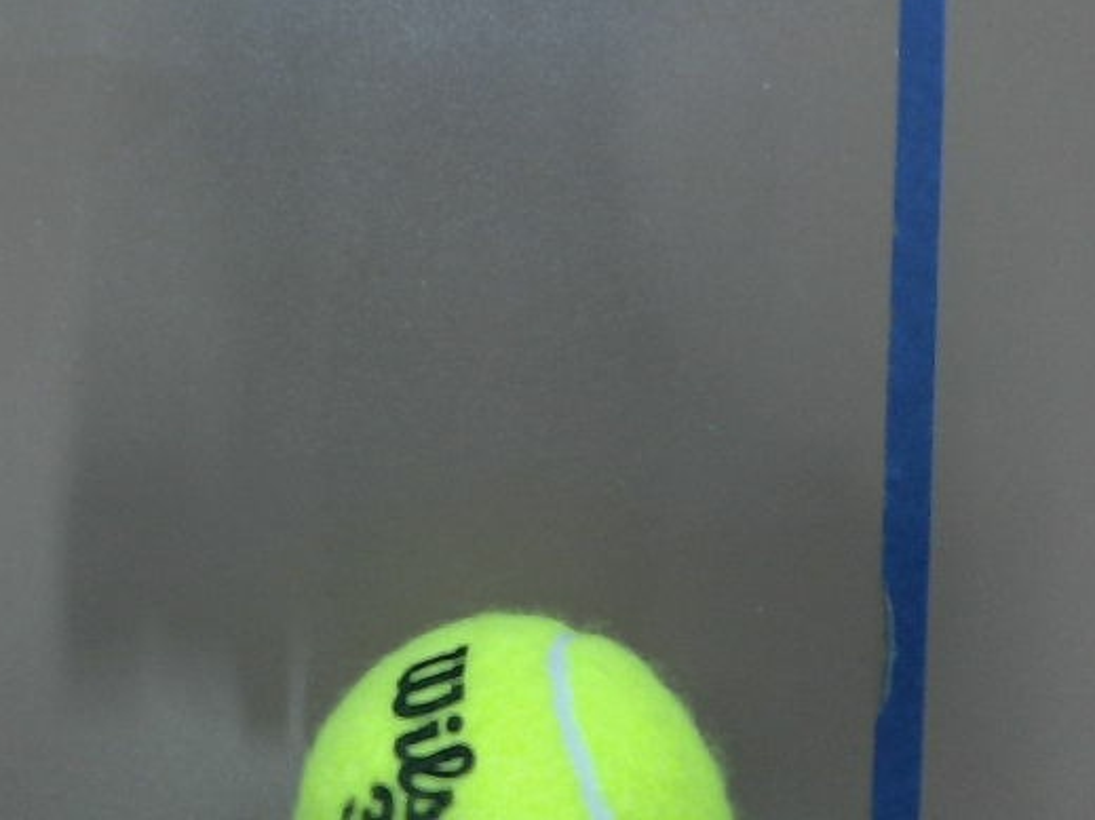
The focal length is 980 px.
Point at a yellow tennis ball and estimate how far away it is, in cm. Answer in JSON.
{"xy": [515, 726], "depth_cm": 13.3}
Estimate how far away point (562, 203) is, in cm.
19.8
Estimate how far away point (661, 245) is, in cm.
19.9
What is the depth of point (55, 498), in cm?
18.7
